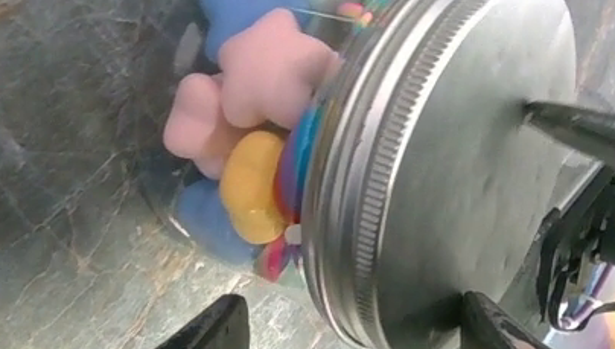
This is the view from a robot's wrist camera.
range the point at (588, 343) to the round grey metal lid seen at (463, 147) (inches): 21.1
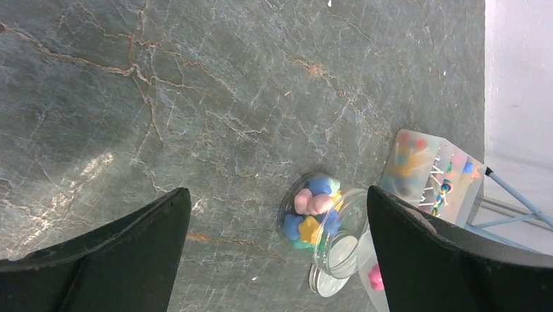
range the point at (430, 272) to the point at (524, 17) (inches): 24.0
